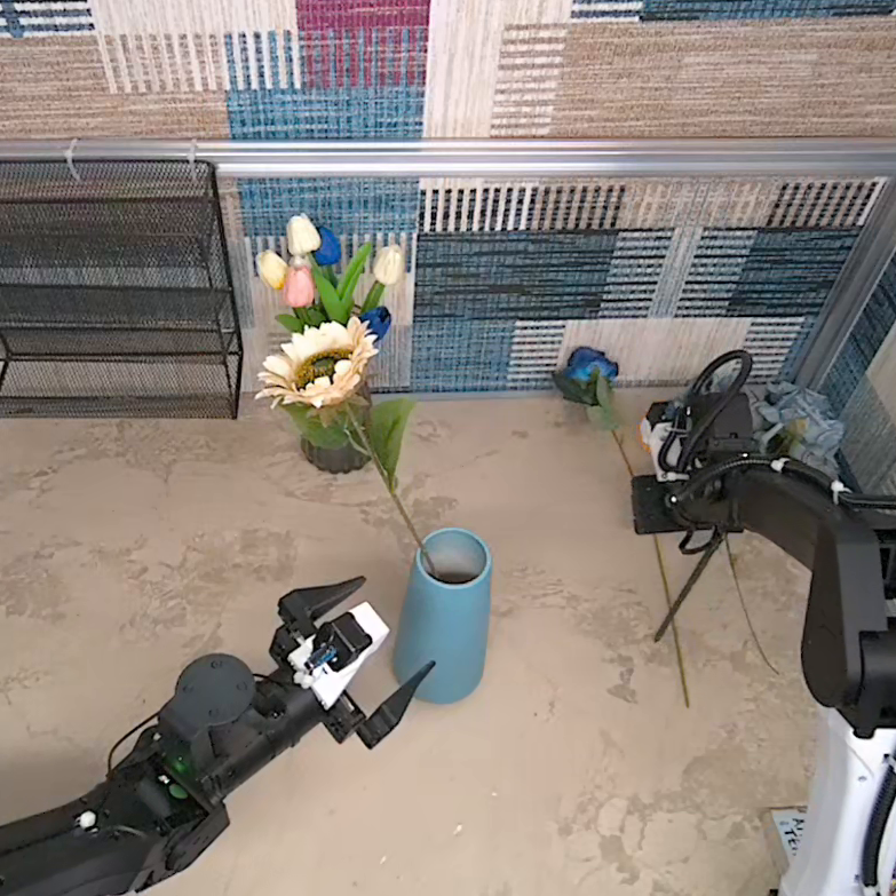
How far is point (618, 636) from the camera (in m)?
0.998
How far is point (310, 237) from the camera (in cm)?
94.2
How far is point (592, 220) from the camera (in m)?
1.083
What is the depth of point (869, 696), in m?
0.578
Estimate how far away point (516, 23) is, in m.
0.882
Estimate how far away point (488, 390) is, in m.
1.286
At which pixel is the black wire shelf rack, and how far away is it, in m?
(56, 288), 1.130 m
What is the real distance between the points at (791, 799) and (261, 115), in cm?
91.1
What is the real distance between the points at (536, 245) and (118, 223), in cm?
52.0
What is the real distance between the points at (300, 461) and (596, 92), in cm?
56.2
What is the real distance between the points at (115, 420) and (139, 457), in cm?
8.6
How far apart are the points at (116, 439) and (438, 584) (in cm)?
59.4
